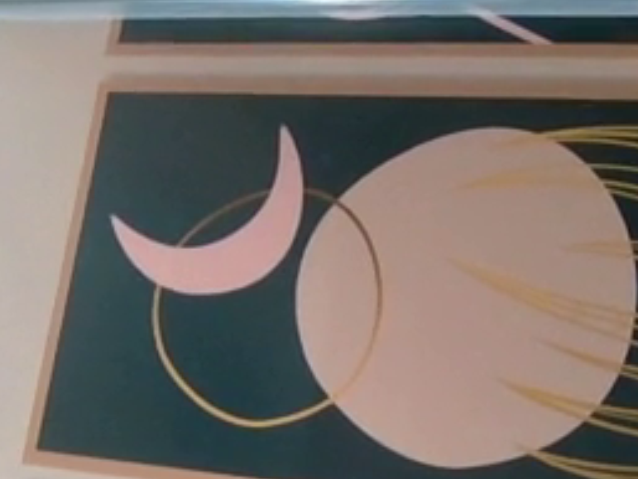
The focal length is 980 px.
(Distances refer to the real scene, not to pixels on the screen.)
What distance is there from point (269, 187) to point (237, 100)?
83 millimetres

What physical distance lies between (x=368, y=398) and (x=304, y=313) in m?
0.084

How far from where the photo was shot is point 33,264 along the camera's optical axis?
0.829 meters

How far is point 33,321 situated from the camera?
2.663 feet

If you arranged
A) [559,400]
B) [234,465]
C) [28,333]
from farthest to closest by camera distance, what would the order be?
[28,333]
[234,465]
[559,400]

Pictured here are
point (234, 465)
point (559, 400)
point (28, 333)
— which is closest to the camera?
point (559, 400)

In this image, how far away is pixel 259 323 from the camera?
75.5 cm

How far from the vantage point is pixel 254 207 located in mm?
788

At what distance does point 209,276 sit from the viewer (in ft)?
2.559

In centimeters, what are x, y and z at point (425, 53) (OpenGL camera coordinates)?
(8.4, 14.2, -78.6)

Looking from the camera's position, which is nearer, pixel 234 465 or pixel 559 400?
pixel 559 400

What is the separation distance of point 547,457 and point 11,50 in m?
0.583

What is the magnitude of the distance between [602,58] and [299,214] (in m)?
0.255

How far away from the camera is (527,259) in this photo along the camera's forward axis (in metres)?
0.710

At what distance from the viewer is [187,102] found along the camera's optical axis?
83.6 cm

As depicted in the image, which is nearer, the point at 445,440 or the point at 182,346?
the point at 445,440

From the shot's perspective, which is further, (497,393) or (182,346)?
(182,346)

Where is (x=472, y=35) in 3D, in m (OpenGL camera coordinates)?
(0.119, 0.154, -0.778)

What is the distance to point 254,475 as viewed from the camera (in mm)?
715

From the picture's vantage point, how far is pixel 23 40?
903mm

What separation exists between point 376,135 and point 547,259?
0.168 metres

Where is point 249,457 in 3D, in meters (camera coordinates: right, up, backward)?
(-0.052, -0.163, -0.721)

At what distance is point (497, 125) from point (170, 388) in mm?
320
